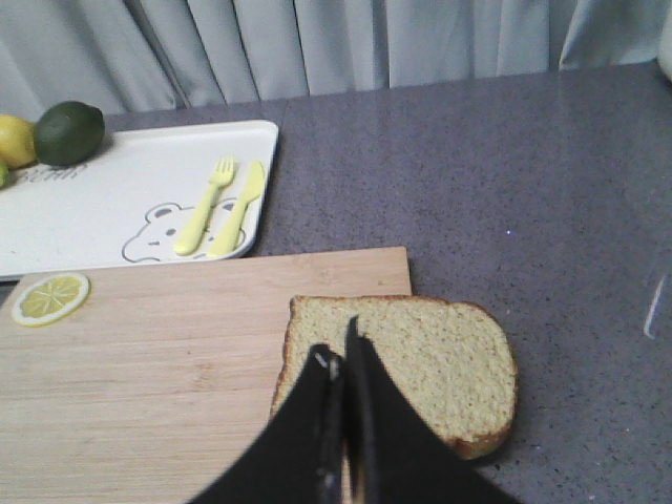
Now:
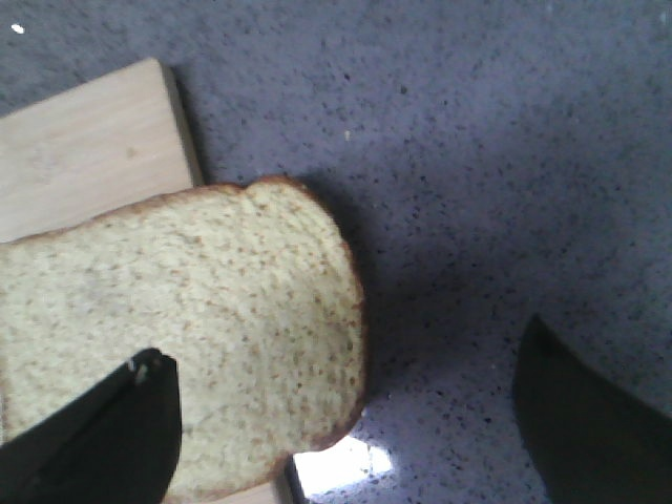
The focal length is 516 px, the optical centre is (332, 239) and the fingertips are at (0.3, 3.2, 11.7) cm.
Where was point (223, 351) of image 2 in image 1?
[424, 374]
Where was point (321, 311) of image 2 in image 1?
[489, 371]
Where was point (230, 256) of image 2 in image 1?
[437, 331]
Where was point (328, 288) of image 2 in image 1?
[495, 362]
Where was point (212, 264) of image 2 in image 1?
[426, 332]
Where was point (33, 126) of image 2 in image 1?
[327, 260]
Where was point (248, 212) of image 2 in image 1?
[451, 314]
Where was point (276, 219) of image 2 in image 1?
[468, 321]
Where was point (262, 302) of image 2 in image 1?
[453, 357]
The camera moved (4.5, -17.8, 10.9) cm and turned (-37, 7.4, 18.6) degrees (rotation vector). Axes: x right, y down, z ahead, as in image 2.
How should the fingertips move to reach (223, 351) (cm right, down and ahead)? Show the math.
Same point in image 1: (424, 374)
Lens distortion: small
Without the rotation = (424, 374) rotated by (37, -7.4, -18.6) degrees = (341, 5)
Shift in y = 5 − 351 = -346 px
Pixels from centre = 5 − 239 = -234 px
Depth = (focal length × move down − pixels from centre × move ahead) / shift = (516 × (-17.8) − (-234) × 10.9) / (-346) = (-9184.8 − (-2550.6)) / (-346) = -6634.2 / (-346) = 19.2 cm
Right of the camera = (x − centre x) × depth / focal length = (223 − 332) × 19.2 / 516 = -4.1 cm
Down from the camera = (y − centre y) × depth / focal length = (351 − 239) × 19.2 / 516 = 4.2 cm
Offset = (right, down, depth) − fingertips = (-4.1, 4.2, 19.2) − (0.3, 3.2, 11.7) = (-4.4, 1.0, 7.5) cm
Between the fingers? no
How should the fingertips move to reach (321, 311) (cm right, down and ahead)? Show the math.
Same point in image 1: (489, 371)
Lens distortion: small
Without the rotation = (489, 371) rotated by (37, -7.4, -18.6) degrees = (405, -20)
Shift in y = -20 − 311 = -331 px
Pixels from centre = -20 − 239 = -259 px
Depth = (focal length × move down − pixels from centre × move ahead) / shift = (516 × (-17.8) − (-259) × 10.9) / (-331) = (-9184.8 − (-2823.1)) / (-331) = -6361.7 / (-331) = 19.2 cm
Right of the camera = (x − centre x) × depth / focal length = (321 − 332) × 19.2 / 516 = -0.4 cm
Down from the camera = (y − centre y) × depth / focal length = (311 − 239) × 19.2 / 516 = 2.7 cm
Offset = (right, down, depth) − fingertips = (-0.4, 2.7, 19.2) − (0.3, 3.2, 11.7) = (-0.7, -0.5, 7.5) cm
Between the fingers? no
